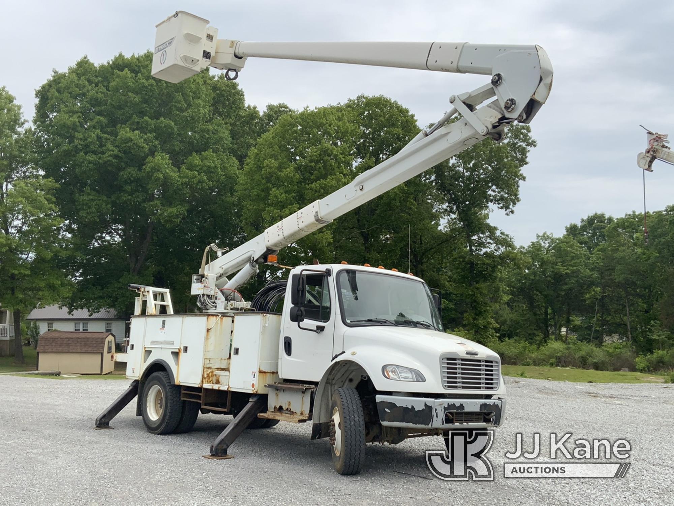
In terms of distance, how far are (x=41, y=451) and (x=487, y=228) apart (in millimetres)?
30201

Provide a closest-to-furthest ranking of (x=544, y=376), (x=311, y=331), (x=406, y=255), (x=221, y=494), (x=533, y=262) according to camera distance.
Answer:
(x=221, y=494) < (x=311, y=331) < (x=544, y=376) < (x=406, y=255) < (x=533, y=262)

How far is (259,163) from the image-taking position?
1334 inches

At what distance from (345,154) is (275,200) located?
468cm

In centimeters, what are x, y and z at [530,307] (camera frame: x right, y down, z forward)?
(1847, 518, 6284)

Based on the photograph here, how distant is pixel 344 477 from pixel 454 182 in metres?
30.7

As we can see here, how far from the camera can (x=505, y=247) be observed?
36.8m

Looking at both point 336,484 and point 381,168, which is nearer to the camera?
point 336,484

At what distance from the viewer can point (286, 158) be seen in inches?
1281

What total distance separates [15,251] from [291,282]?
28.7 m

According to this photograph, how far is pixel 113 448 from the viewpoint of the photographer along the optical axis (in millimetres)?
9797

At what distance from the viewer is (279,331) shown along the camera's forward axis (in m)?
9.82

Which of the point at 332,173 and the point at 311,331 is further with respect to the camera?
the point at 332,173

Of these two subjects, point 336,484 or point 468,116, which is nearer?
point 336,484

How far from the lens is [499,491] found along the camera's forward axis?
7.35m

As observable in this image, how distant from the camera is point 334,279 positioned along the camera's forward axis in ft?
29.5

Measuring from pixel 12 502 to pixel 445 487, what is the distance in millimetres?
4576

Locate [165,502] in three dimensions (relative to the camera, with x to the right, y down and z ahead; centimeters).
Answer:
(-172, 250, 661)

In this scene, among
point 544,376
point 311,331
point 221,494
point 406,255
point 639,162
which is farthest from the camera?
point 406,255

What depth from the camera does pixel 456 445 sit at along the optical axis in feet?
29.3

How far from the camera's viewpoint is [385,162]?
10656 mm

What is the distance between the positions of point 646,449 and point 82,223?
33.1 meters

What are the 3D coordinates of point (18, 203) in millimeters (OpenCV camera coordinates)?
(-15770, -2460, 32656)
